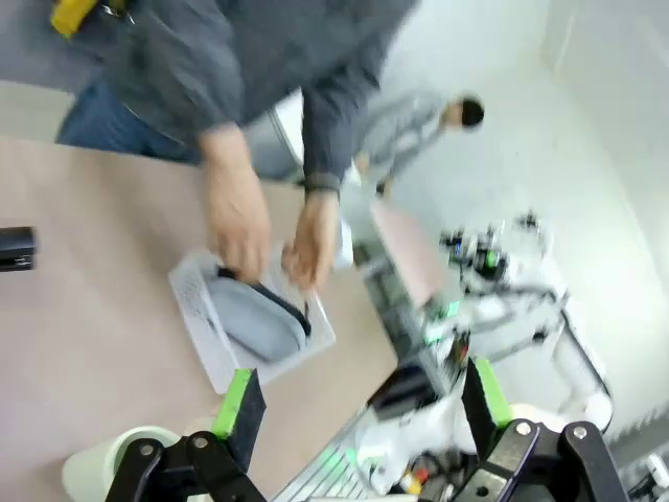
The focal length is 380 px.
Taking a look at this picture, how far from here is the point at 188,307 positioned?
1.721ft

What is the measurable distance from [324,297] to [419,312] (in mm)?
1227

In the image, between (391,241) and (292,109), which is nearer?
(292,109)

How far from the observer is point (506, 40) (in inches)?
97.72

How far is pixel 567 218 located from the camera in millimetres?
2762

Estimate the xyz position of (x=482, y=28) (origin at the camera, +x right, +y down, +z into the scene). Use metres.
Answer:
(1.103, -1.707, 2.327)

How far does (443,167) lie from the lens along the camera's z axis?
3.235 m

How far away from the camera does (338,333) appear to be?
0.901 m

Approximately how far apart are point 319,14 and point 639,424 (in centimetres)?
390.9

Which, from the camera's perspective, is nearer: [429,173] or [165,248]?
[165,248]

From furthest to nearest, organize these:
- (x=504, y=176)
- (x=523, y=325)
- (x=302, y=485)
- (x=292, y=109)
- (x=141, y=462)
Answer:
(x=504, y=176) > (x=523, y=325) > (x=292, y=109) > (x=302, y=485) > (x=141, y=462)

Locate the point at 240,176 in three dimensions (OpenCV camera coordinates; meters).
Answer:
(-0.109, -0.093, 0.422)

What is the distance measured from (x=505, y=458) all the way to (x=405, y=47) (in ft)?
9.323

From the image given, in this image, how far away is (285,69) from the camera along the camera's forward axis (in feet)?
1.994

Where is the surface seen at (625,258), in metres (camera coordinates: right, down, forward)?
(2.439, 0.016, 2.519)

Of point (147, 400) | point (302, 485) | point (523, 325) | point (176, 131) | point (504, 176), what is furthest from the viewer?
point (504, 176)

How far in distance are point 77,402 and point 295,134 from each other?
1116 mm

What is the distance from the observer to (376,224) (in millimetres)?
1883

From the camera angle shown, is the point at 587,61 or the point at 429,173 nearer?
the point at 587,61

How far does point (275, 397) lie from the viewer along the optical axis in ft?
2.030

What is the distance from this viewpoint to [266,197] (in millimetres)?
888

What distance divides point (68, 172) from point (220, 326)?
1.040ft

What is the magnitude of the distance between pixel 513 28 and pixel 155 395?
3.188 m
